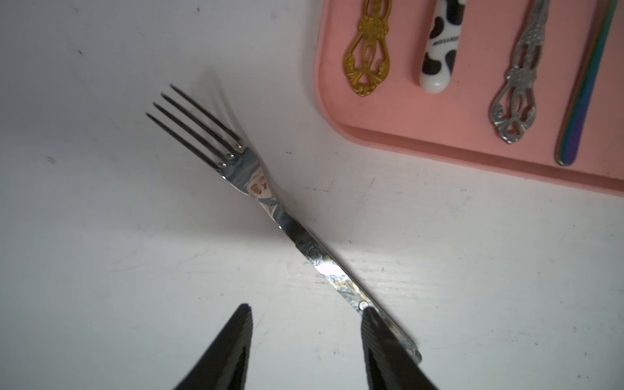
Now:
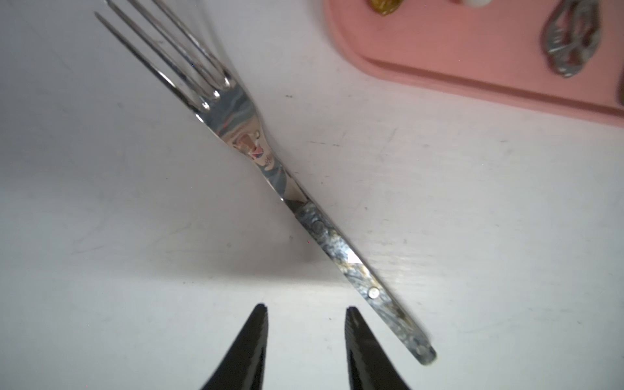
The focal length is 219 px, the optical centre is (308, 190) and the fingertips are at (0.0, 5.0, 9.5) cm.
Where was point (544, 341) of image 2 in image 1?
[507, 358]
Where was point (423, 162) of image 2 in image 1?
[397, 206]
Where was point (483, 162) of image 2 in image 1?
[446, 206]
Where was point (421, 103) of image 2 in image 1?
[393, 160]
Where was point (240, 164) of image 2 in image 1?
[248, 205]
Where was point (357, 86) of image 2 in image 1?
[342, 146]
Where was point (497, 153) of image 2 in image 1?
[458, 199]
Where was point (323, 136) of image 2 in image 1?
[315, 184]
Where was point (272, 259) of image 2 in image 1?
[272, 281]
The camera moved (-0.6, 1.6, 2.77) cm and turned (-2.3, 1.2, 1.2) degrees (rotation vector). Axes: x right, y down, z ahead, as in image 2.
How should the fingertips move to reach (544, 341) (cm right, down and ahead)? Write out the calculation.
Same point in image 1: (507, 358)
Lens distortion: small
With the camera's turn undone = (507, 358) rotated by (2.3, -1.2, -1.2) degrees = (497, 338)
Parallax in x = 497 - 544 = -47 px
Pixels from centre = 497 - 308 = 189 px
Depth = (focal length × move right - pixels from centre × move ahead) / parallax = (219 × (-0.6) - 189 × 2.77) / (-47) = (-131.4 - 523.53) / (-47) = -654.93 / (-47) = 13.9 cm
Right of the camera ≈ 15.1 cm
Down from the camera ≈ 9.0 cm
Offset = (right, down, depth) - fingertips = (15.1, 9.0, 13.9) - (0.0, 5.0, 9.5) = (15.1, 4.0, 4.4) cm
Between the fingers? no
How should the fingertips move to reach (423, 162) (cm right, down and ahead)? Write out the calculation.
Same point in image 1: (397, 206)
Lens distortion: small, but non-square pixels can throw off triangulation
Depth ≈ 11.3 cm
Right of the camera = (x - centre x) × depth / focal length = (423 - 308) × 11.3 / 219 = 5.9 cm
Down from the camera = (y - centre y) × depth / focal length = (162 - 190) × 11.3 / 219 = -1.4 cm
Offset = (right, down, depth) - fingertips = (5.9, -1.4, 11.3) - (0.0, 5.0, 9.5) = (5.9, -6.4, 1.8) cm
Between the fingers? no
